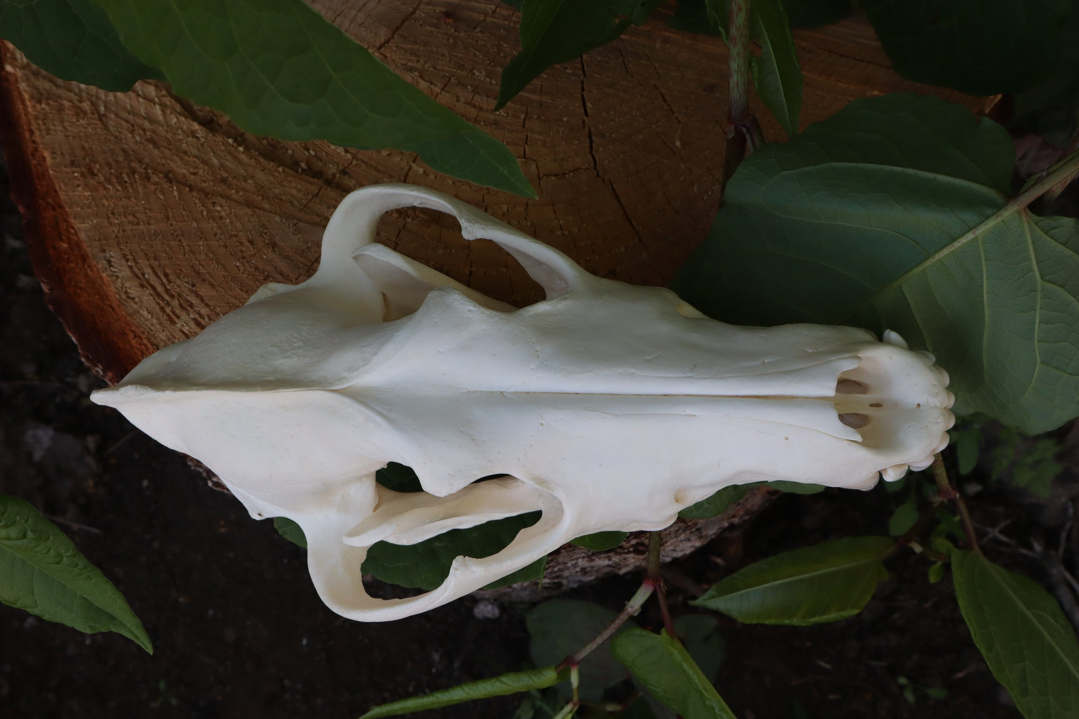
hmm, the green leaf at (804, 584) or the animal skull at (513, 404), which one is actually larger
It's the animal skull.
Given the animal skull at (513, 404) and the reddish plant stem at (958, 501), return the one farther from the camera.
The reddish plant stem is further.
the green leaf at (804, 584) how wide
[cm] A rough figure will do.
About 3 centimeters, judging by the image.
